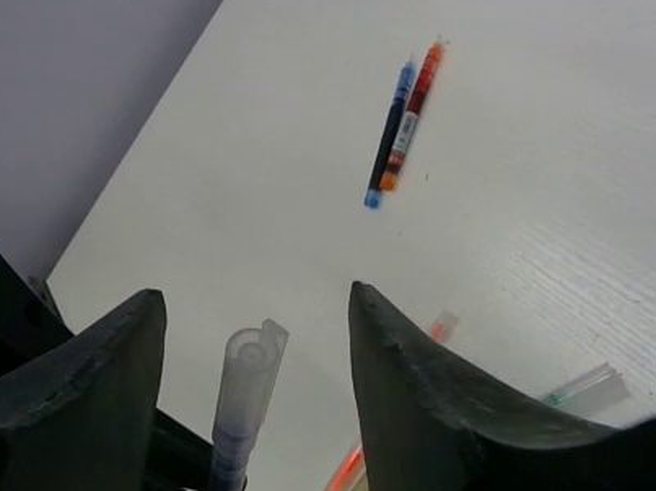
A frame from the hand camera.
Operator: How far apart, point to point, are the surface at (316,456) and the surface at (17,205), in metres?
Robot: Close to 0.505 meters.
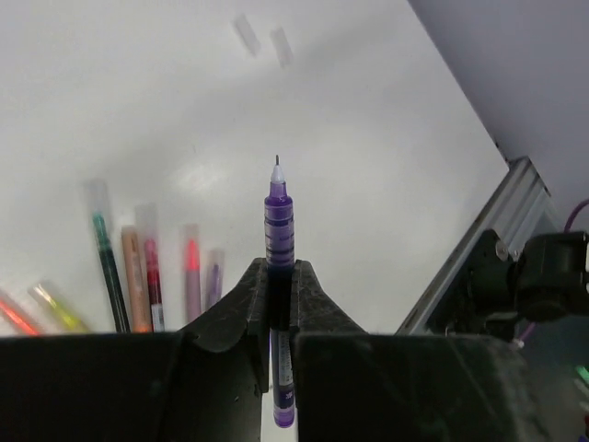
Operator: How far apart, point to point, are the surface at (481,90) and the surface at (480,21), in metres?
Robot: Close to 0.106 meters.
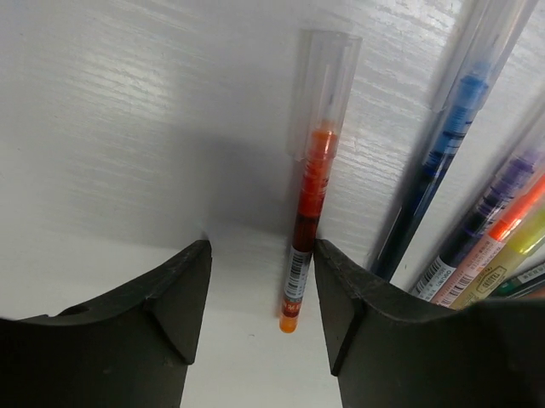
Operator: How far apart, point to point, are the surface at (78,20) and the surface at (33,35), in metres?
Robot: Close to 0.015 meters.
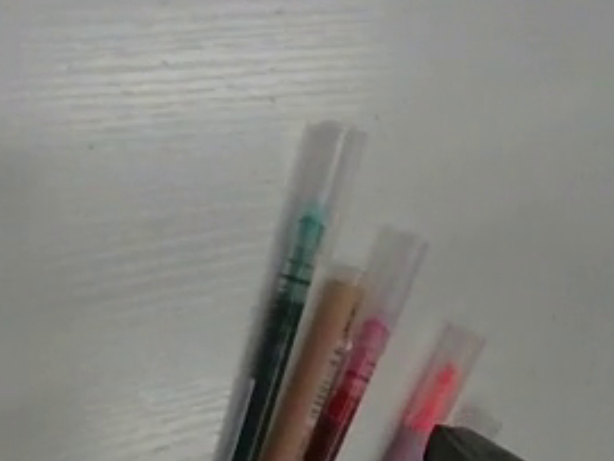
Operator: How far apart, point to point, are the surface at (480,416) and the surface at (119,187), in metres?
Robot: Close to 0.154 meters.
